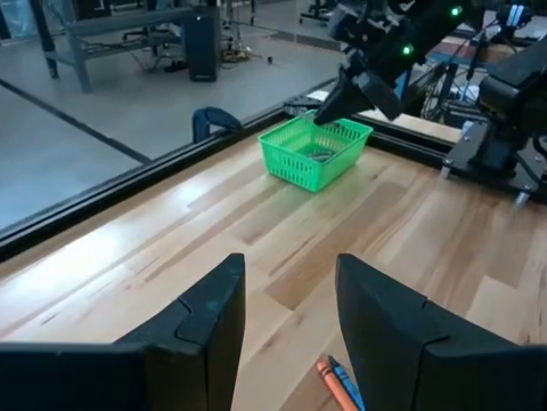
The range from the camera to the surface at column 56, row 39 is 344 centimeters.
Looking through the camera, the surface at column 539, row 75 is about 46 centimeters away.
The surface at column 324, row 199 appears at a camera distance of 51 centimeters.
Looking through the camera, the surface at column 48, row 148 is about 240 centimeters away.
In this image, the depth of the surface at column 2, row 106 is roughly 290 centimeters.
Looking through the camera, the surface at column 2, row 174 is about 213 centimeters away.
Seen from the camera, the surface at column 482, row 272 lies at a depth of 41 centimeters.
